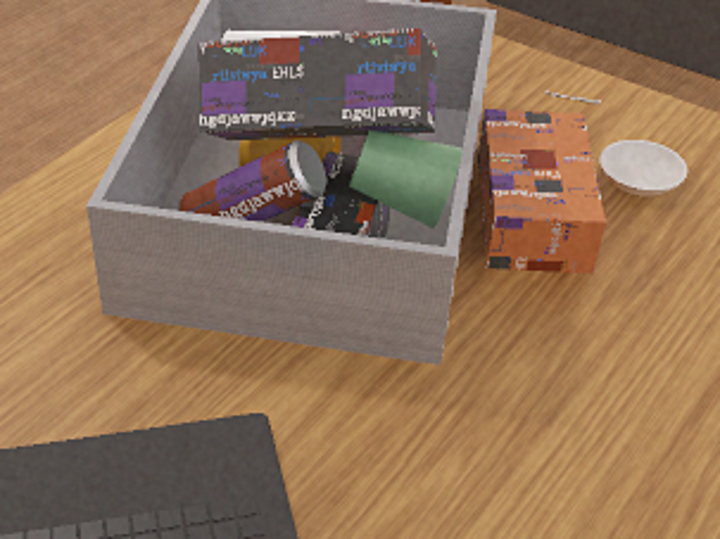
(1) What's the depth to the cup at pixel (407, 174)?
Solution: 975 millimeters
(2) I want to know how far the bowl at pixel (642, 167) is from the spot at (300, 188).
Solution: 401 millimeters
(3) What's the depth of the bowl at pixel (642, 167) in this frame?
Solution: 1188 millimeters
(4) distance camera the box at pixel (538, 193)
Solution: 1049 millimeters
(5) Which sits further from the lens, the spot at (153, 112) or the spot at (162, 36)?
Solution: the spot at (162, 36)
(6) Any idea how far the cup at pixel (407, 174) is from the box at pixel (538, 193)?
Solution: 143 millimeters
